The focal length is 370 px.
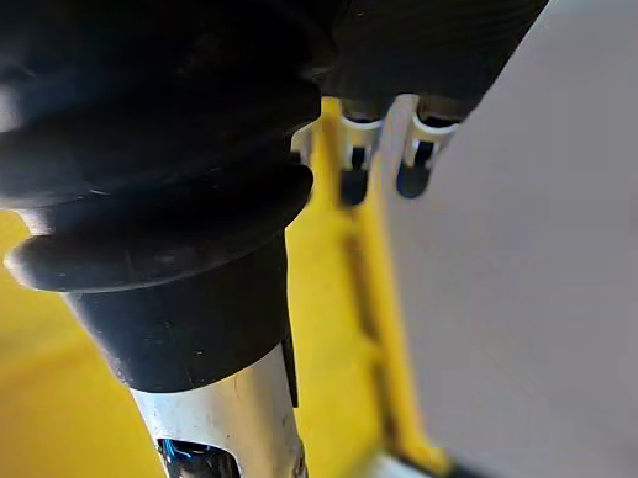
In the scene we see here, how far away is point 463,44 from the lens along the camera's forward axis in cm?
7.5

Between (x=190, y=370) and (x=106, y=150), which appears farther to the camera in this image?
(x=190, y=370)

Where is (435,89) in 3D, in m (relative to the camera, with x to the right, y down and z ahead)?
(0.027, -0.035, 0.089)

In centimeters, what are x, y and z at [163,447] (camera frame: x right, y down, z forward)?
(-3.7, 4.9, 8.5)

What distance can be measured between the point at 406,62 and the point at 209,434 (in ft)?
0.305

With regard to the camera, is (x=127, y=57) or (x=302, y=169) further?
(x=302, y=169)

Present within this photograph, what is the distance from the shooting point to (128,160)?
0.050m

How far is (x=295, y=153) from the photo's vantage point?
0.087 meters

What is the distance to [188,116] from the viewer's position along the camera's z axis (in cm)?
5.1

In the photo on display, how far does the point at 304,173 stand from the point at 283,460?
0.076 m

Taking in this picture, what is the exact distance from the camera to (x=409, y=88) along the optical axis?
0.292 ft

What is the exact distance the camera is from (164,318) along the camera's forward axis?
0.070m

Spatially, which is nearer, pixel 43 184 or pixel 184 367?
pixel 43 184

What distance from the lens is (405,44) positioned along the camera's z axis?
0.239 ft

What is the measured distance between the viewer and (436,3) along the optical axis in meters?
0.064

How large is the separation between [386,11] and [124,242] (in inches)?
2.28

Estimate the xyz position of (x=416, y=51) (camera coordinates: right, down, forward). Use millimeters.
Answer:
(19, -37, 75)

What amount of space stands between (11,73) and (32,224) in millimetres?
26

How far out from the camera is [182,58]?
0.050 m

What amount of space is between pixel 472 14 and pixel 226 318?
73mm
